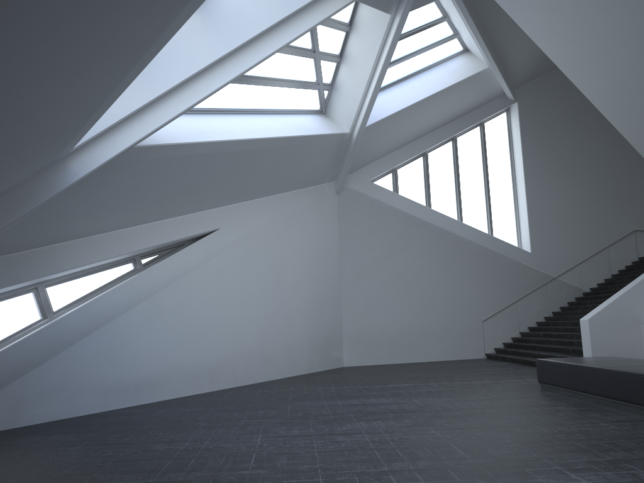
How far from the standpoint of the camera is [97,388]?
948cm

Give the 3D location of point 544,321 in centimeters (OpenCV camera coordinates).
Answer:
(782, 281, 1957)

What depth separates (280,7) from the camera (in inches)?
398

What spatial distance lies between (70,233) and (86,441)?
3993 millimetres

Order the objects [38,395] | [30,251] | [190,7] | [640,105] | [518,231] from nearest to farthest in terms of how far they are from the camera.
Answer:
[190,7] → [38,395] → [30,251] → [640,105] → [518,231]

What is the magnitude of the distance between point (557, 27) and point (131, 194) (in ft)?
32.1

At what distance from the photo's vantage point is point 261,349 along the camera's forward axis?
13.8 metres

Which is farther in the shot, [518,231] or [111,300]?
[518,231]

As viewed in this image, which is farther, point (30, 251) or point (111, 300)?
point (111, 300)

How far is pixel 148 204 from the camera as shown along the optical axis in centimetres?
1087

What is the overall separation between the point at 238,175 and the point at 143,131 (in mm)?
4196

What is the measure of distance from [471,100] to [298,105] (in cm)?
772

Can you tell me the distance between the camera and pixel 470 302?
1946 cm

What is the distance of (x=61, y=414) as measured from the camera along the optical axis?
29.0 ft

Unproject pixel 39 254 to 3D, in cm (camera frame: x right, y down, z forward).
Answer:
(-466, 21, 920)

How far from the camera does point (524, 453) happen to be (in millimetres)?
5623

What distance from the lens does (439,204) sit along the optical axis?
801 inches

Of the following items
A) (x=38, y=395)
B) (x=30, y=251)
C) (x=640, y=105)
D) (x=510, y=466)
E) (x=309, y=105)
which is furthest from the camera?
(x=309, y=105)

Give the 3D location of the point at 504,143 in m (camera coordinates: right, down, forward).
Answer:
(7.09, -3.81, 21.73)

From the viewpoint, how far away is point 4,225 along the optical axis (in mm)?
7810

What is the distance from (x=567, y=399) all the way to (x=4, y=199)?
9.20 meters

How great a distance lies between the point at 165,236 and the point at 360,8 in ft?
25.3

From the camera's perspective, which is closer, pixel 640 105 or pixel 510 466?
pixel 510 466
